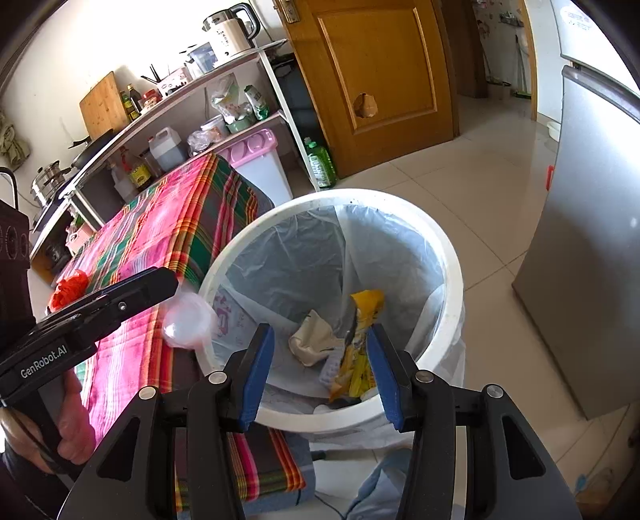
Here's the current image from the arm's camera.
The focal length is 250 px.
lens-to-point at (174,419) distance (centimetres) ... 6
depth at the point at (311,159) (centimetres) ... 101
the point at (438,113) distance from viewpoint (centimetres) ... 101
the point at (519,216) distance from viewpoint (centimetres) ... 70
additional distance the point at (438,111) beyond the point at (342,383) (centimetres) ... 76
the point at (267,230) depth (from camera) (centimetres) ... 28
